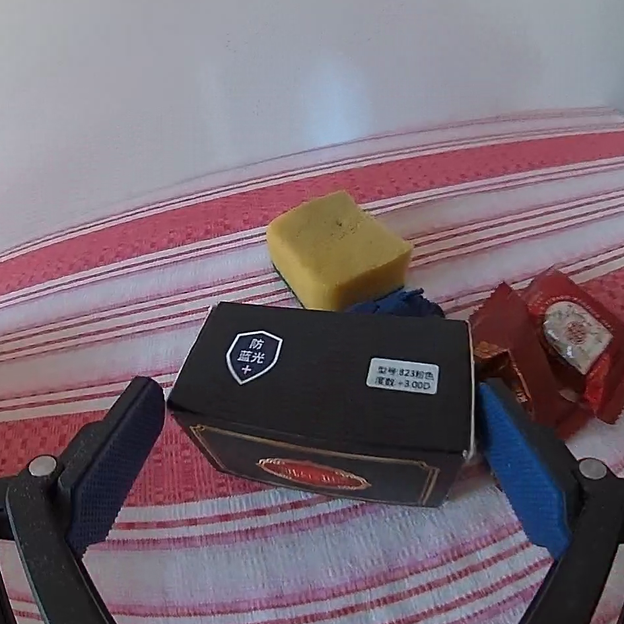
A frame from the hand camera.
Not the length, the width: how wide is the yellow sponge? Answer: 58 millimetres
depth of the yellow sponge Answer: 193 millimetres
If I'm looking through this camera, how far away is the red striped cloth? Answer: 115 millimetres
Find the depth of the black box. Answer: 113 millimetres
